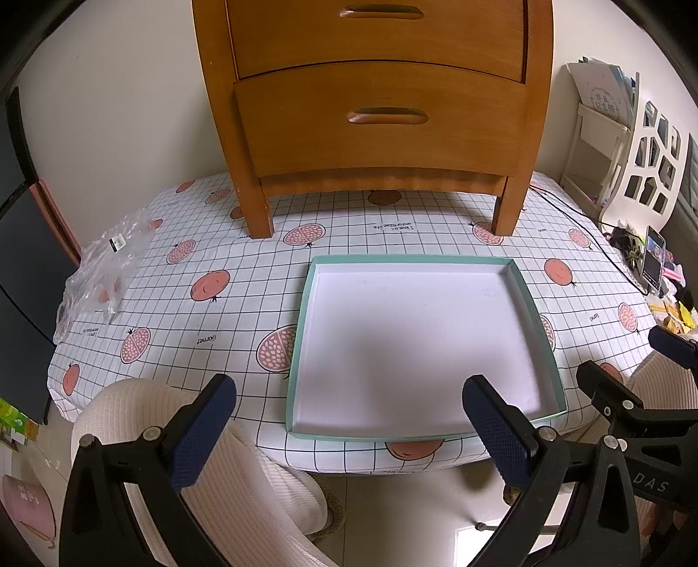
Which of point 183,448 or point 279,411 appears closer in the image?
point 183,448

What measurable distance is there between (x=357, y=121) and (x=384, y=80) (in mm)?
67

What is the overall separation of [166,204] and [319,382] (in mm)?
734

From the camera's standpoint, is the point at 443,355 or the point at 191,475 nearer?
the point at 191,475

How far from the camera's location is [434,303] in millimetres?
330

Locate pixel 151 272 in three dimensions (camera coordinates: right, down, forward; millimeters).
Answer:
(-389, -49, 427)

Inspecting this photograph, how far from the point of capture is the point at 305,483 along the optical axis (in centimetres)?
21.7

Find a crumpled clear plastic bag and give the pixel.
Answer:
(105, 266)

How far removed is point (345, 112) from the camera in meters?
0.269

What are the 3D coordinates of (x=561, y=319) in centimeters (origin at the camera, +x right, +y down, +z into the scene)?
(29.0, 3.0, 27.6)

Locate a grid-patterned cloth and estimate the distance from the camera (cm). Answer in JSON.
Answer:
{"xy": [210, 314], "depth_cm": 34.5}

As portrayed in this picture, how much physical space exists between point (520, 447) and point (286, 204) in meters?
0.542

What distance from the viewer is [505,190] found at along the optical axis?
33.4 cm

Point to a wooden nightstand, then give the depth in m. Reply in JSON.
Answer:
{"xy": [371, 131], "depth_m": 0.289}

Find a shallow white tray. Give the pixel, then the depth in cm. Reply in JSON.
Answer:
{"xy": [332, 432], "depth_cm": 23.9}

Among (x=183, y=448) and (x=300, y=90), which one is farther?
(x=300, y=90)

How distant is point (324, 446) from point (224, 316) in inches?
8.57

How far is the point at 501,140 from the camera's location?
0.888 feet

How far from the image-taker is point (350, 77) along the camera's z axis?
0.233m

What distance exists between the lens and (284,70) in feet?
0.733

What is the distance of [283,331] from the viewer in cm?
31.8
